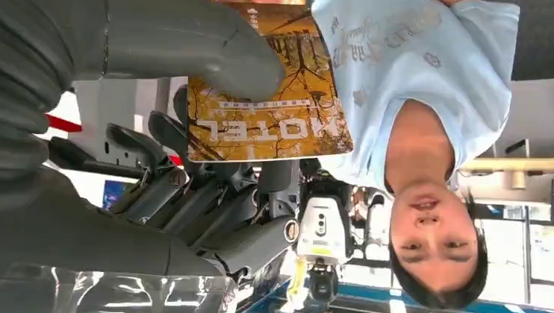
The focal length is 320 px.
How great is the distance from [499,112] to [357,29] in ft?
1.134

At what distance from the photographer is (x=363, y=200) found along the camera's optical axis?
190.7 centimetres

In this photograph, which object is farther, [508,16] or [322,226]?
[322,226]

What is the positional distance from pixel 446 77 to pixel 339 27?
255 millimetres

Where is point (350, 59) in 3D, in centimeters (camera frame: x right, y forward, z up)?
(16.4, 72.9, 21.7)

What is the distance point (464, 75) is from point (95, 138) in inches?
49.51

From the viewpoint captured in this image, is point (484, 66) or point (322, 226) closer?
point (484, 66)

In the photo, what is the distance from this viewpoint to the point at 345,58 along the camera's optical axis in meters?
0.732

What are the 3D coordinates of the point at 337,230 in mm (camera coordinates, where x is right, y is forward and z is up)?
(340, 1830, -422)

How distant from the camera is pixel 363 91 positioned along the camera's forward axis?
0.711 m

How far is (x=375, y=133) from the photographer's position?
69.7 cm

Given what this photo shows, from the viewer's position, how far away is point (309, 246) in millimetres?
1844

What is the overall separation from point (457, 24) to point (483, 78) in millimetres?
124

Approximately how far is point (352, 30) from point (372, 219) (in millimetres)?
1309

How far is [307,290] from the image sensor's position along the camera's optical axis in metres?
1.876

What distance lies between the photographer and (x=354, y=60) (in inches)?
28.59

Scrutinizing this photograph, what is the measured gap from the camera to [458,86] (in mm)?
670

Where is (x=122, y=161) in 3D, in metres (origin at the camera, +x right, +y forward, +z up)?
(-0.638, 1.312, -0.020)

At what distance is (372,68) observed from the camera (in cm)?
70.6

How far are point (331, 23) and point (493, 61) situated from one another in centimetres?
34.8
